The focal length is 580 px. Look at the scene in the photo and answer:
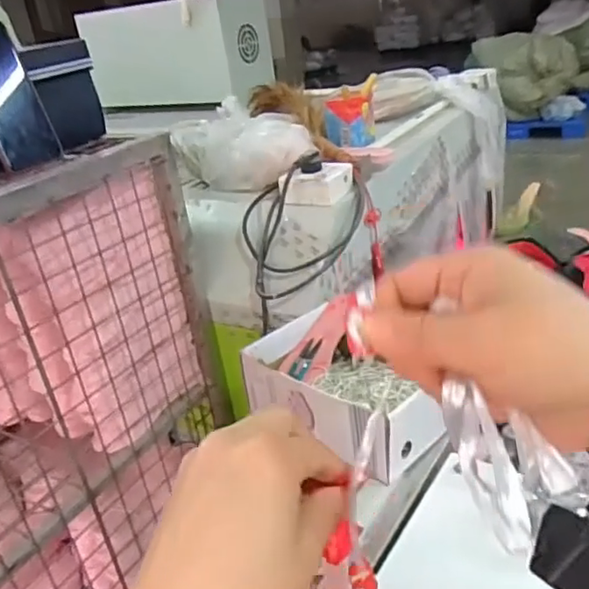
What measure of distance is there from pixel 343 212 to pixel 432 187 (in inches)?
16.87

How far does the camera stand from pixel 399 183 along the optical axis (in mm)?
1059

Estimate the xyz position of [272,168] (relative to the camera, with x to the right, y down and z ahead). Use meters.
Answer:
(-0.036, -0.200, 0.919)

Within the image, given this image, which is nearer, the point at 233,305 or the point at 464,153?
the point at 233,305

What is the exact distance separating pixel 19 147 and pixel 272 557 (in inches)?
23.72

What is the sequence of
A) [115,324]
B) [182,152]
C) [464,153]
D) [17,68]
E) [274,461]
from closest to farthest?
[274,461], [17,68], [115,324], [182,152], [464,153]

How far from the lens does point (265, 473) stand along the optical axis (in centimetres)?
23.0

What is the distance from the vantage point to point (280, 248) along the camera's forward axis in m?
0.873

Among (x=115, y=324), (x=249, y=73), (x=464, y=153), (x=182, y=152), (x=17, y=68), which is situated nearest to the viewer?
(x=17, y=68)

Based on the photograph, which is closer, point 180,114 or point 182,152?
point 182,152

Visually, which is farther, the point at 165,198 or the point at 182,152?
the point at 182,152

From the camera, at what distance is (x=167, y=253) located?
84.2cm

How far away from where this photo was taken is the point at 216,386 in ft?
3.107

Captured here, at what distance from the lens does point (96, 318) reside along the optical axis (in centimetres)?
73.2

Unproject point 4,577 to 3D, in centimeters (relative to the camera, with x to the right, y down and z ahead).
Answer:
(-33.1, 32.3, 66.0)

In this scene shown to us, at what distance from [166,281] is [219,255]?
94 millimetres

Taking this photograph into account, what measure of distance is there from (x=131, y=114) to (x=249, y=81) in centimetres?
42.9

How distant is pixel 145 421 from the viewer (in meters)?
0.822

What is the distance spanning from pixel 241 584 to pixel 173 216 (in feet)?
2.156

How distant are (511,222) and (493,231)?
0.271ft

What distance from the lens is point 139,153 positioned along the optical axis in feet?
2.484

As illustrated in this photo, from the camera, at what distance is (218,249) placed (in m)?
0.892

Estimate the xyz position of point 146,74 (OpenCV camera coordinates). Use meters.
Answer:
(-0.478, -0.711, 1.871)
